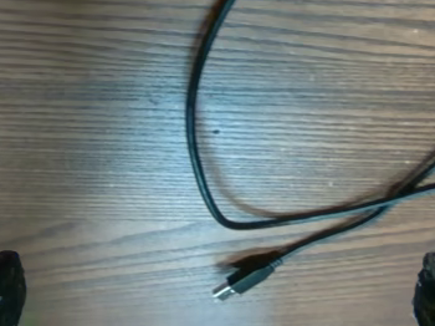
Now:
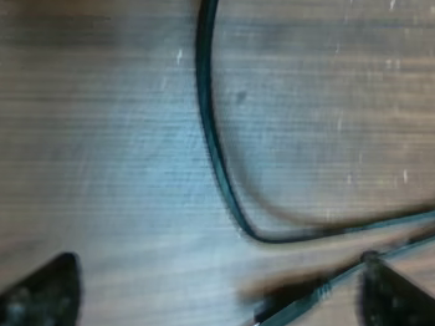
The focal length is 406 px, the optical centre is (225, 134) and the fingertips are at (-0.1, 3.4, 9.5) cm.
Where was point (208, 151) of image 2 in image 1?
[193, 167]
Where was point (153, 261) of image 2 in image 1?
[155, 240]
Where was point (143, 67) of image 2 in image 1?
[151, 114]
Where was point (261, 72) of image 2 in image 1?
[229, 118]
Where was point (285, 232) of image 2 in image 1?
[248, 222]
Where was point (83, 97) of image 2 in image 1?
[109, 131]
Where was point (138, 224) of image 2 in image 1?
[145, 214]
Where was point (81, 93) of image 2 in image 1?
[107, 129]
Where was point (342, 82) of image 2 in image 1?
[283, 125]
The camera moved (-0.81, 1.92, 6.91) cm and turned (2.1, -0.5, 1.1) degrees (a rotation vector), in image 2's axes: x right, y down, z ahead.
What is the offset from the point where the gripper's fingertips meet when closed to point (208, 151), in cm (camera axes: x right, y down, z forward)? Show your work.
Match in image 1: (193, 167)
Lens distortion: small
Corrected for the turn = (193, 167) rotated by (-2.1, 0.5, -1.1) degrees = (197, 183)
Parallax in y = 183 - 151 = 32 px
Pixels from centre = 183 - 134 = 49 px
Depth = (focal length * move down - pixels from centre * move ahead) / parallax = (406 * 1.92 - 49 * 6.91) / 32 = (779.52 - 338.59) / 32 = 440.93 / 32 = 13.8 cm
Right of the camera = (x - centre x) * depth / focal length = (208 - 225) * 13.8 / 406 = -0.6 cm
Down from the camera = (y - centre y) * depth / focal length = (151 - 134) * 13.8 / 406 = 0.6 cm
Offset = (right, down, depth) - fingertips = (-0.6, 0.6, 13.8) - (-0.1, 3.4, 9.5) = (-0.5, -2.8, 4.3) cm
If I closed now, would that point be between the fingertips? no
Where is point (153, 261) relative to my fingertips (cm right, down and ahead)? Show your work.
Match in image 1: (155, 240)
Lens distortion: small
Corrected for the turn = (155, 240) rotated by (-2.1, 0.5, -1.1) degrees = (160, 257)
Parallax in x = 160 - 153 = 7 px, too small to triangulate
Depth by eye: about 17.3 cm
Right of the camera = (x - centre x) * depth / focal length = (153 - 225) * 17.3 / 406 = -3.1 cm
Down from the camera = (y - centre y) * depth / focal length = (261 - 134) * 17.3 / 406 = 5.4 cm
Offset = (right, down, depth) - fingertips = (-3.1, 5.4, 17.3) - (-0.1, 3.4, 9.5) = (-3.0, 2.0, 7.8) cm
If I closed now, would that point be between the fingertips? no
